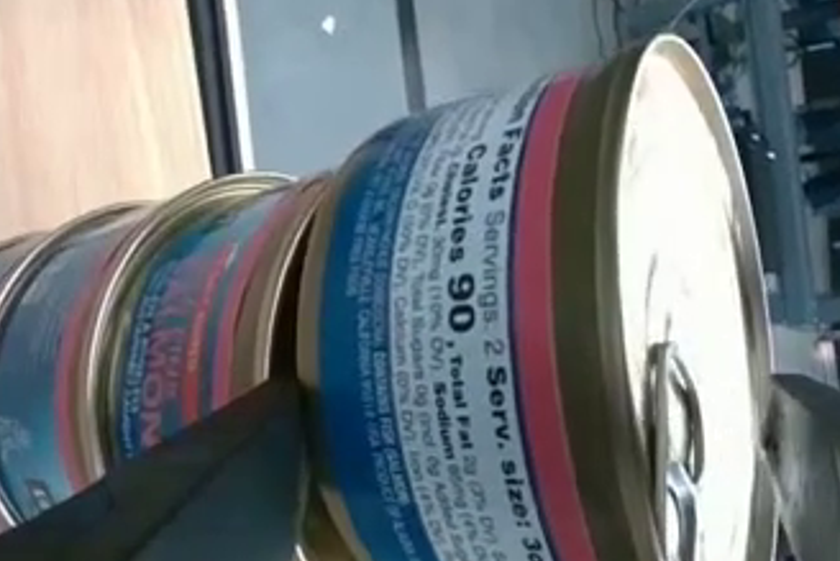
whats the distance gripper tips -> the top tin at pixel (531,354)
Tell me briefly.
Measured at the fingertips, my distance to the top tin at pixel (531,354) is 2.0cm.
